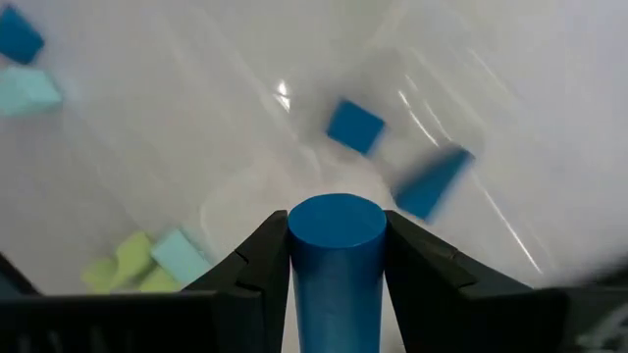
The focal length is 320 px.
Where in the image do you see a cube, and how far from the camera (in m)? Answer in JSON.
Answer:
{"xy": [353, 126], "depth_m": 0.234}

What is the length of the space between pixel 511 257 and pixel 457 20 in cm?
20.2

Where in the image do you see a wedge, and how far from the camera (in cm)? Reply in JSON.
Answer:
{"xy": [432, 181], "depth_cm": 24.2}

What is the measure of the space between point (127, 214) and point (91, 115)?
95mm

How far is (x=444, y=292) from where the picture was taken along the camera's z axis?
65 mm

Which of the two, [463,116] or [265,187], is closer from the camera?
[463,116]

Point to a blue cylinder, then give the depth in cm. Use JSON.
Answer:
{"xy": [336, 265], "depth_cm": 8.6}

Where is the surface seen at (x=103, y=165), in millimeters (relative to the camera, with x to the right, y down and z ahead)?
(-193, -11, 293)

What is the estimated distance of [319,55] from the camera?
0.249 metres

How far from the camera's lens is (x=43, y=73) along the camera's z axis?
0.263 m

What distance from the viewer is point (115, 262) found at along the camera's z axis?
0.305 m

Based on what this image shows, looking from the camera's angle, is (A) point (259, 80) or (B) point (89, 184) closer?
(A) point (259, 80)

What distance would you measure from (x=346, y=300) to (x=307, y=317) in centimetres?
1.5

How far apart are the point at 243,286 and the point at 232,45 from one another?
0.235 m

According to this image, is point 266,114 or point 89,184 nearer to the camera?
point 266,114

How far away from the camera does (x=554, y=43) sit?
23.1 centimetres

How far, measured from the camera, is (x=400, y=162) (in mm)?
264

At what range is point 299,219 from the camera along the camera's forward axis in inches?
3.79

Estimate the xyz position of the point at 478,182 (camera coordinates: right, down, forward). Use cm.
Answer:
(13.6, 0.5, 26.2)

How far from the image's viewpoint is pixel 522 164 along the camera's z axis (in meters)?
0.255
